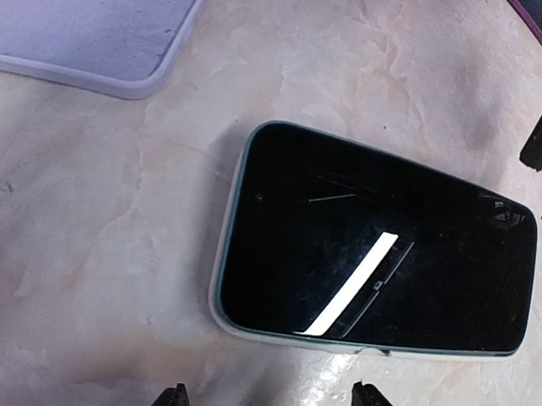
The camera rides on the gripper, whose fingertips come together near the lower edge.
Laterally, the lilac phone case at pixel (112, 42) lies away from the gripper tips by 70 millimeters left.
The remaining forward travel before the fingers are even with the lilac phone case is 95 millimeters.
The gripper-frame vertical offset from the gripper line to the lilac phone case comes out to 104 millimeters up.
